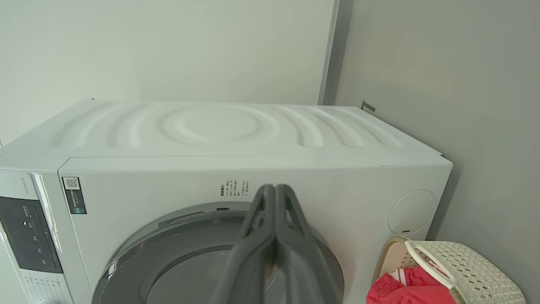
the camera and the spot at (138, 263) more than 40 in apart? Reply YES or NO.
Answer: NO
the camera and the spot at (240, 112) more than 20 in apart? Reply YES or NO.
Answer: YES
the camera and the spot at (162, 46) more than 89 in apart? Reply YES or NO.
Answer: NO
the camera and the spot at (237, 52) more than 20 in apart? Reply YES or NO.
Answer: YES
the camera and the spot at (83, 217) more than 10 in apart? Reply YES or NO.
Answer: YES
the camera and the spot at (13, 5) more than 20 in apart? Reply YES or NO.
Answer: YES
